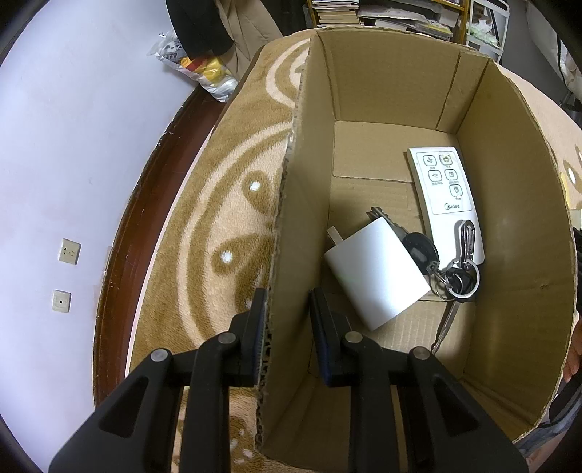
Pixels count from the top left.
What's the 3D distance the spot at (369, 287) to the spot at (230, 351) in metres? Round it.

Around 0.10 m, point to point.

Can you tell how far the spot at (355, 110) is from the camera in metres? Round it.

Estimated at 0.18 m.

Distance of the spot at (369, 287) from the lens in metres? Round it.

Its depth is about 0.13 m.

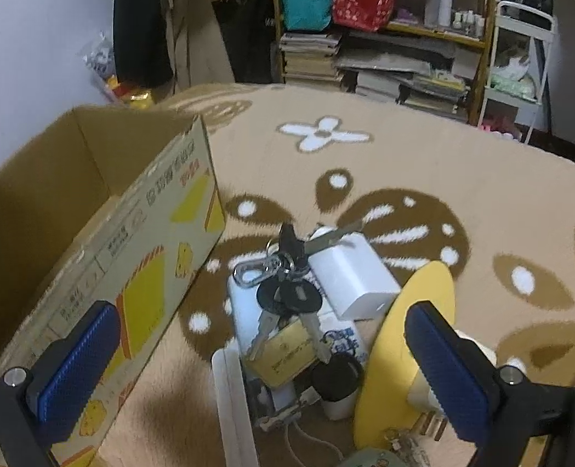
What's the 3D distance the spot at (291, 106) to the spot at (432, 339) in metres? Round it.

Around 0.43 m, point to point.

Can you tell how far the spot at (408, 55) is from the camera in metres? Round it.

Estimated at 0.96 m.

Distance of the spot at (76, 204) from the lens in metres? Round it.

Its depth is about 0.28 m.

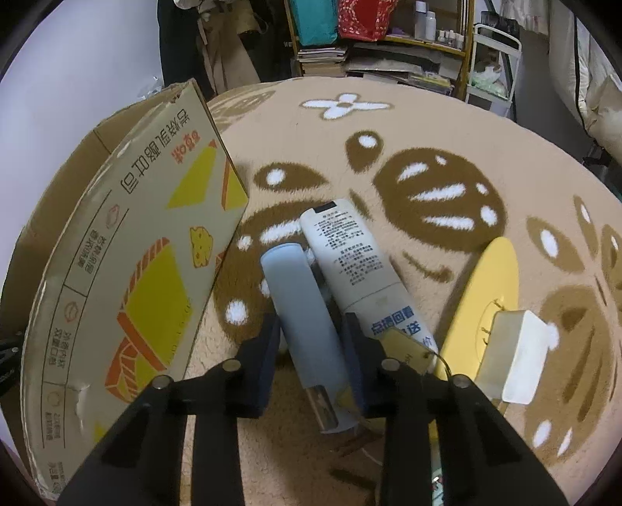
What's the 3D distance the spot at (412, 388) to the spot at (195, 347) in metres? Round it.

Around 0.14 m, point to point.

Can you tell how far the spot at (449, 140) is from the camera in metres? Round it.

Estimated at 0.20 m.

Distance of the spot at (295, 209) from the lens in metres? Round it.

Its depth is about 0.18 m.

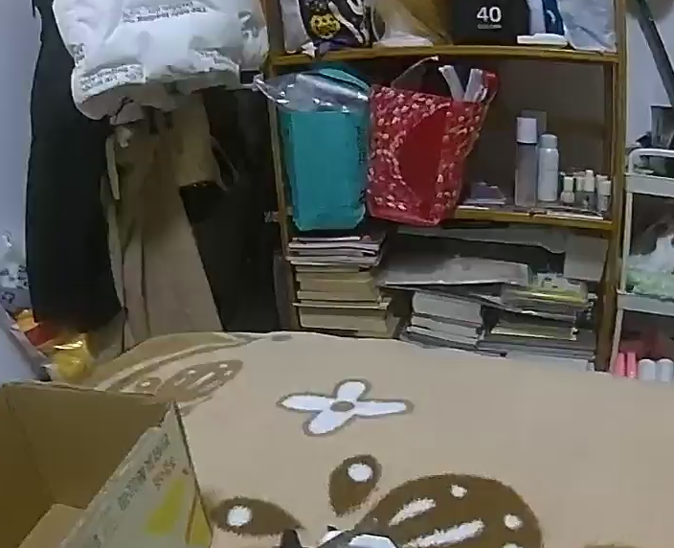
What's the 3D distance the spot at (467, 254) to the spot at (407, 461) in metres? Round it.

Around 0.87 m, point to point.

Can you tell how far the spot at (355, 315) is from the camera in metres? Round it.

Estimated at 1.27 m.

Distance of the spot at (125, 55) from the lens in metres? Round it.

Its depth is about 0.85 m.

